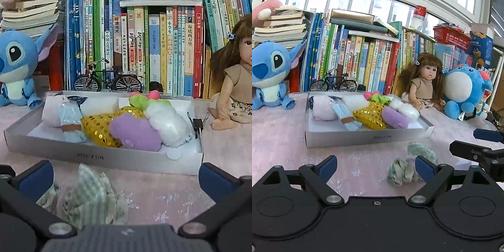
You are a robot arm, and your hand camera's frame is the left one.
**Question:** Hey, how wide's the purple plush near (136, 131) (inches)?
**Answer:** ~3.1in

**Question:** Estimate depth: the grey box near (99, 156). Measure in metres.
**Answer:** ~0.302m

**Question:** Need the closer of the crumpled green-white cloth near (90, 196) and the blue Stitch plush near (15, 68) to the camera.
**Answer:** the crumpled green-white cloth

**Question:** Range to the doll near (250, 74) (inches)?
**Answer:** ~16.6in

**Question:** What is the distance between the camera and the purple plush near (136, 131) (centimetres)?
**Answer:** ~31.5cm

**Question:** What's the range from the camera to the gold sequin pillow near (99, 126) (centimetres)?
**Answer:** ~34.7cm

